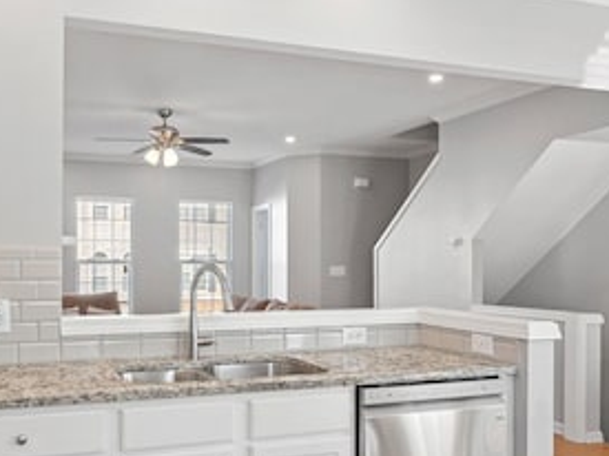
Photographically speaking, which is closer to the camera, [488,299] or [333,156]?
[488,299]

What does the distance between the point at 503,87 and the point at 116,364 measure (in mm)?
3835

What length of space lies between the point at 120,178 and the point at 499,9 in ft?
22.1

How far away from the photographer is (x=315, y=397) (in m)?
2.44

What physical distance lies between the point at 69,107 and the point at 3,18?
12.6 ft

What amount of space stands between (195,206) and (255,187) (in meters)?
0.93

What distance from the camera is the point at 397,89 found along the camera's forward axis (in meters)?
5.60

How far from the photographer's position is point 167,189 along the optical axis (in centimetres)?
957

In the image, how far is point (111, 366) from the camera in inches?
98.1

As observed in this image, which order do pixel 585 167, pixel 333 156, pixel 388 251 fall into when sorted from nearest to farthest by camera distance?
pixel 585 167, pixel 388 251, pixel 333 156

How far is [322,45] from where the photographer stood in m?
3.03

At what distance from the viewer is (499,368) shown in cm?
279

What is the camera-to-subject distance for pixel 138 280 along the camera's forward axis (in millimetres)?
9352

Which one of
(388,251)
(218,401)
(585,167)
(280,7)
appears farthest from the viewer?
(388,251)

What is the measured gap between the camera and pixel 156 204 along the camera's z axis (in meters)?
9.48

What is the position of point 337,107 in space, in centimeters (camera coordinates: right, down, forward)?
(27, -107, 627)

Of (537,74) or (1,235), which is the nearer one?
(1,235)

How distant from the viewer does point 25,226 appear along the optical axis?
2500 mm

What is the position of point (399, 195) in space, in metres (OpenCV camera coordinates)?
(1.21, -0.41, 9.31)

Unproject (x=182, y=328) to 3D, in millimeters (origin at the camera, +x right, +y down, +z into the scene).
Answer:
(-514, 420, 2845)

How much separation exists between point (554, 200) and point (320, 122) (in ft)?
7.50

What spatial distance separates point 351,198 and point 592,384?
4.21 metres
